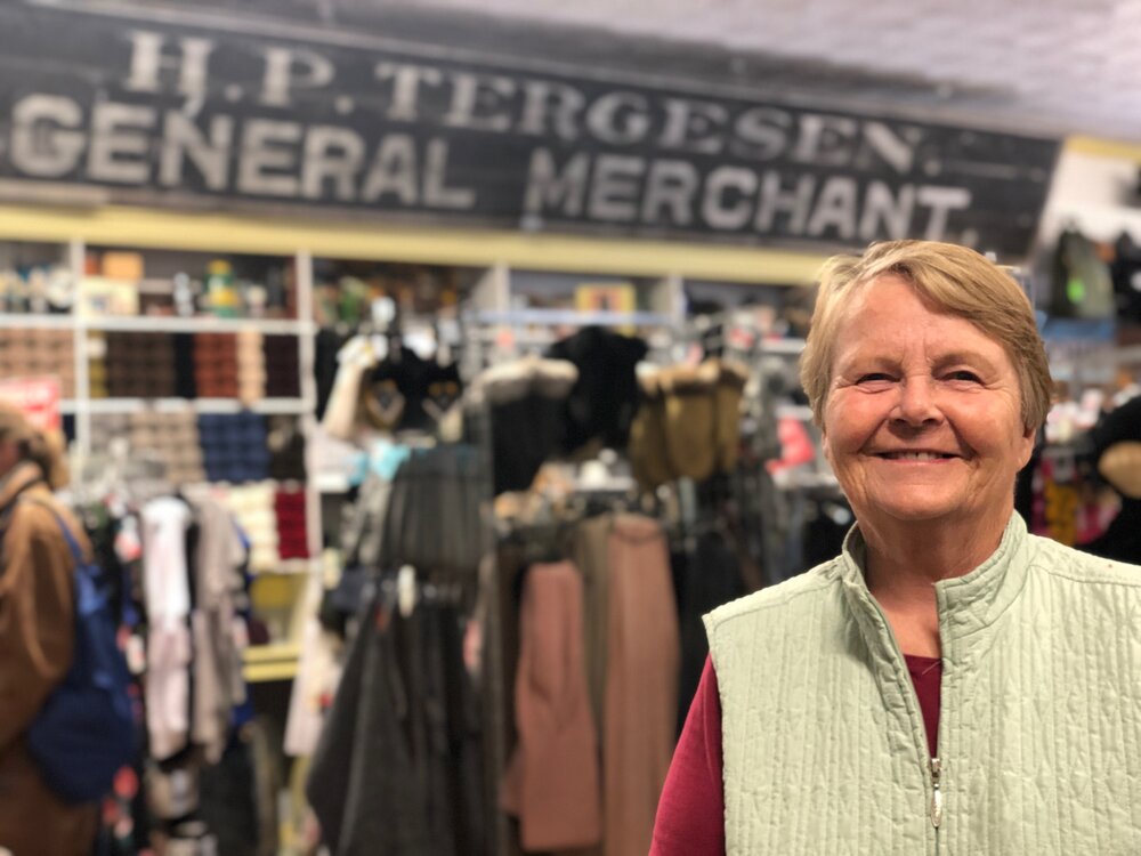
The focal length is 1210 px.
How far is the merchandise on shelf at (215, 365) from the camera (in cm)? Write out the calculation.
Opposite edges: (215, 332), (215, 397)
Actual size ≈ 31.5 cm
Apparent size = 397 − 332 = 65 px
Depth = focal length × actual size ÷ apparent size = 1210 × 31.5 ÷ 65 = 586.4 cm
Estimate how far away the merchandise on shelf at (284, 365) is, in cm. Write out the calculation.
Opposite edges: (279, 334), (282, 397)
Actual size ≈ 31.2 cm
Apparent size = √((282 − 279)² + (397 − 334)²) = 63 px
Depth = focal length × actual size ÷ apparent size = 1210 × 31.2 ÷ 63 = 599.2 cm
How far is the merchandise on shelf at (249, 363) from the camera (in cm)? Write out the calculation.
Opposite edges: (250, 330), (252, 403)
Actual size ≈ 35.7 cm
Apparent size = √((252 − 250)² + (403 − 330)²) = 73 px
Depth = focal length × actual size ÷ apparent size = 1210 × 35.7 ÷ 73 = 591.7 cm
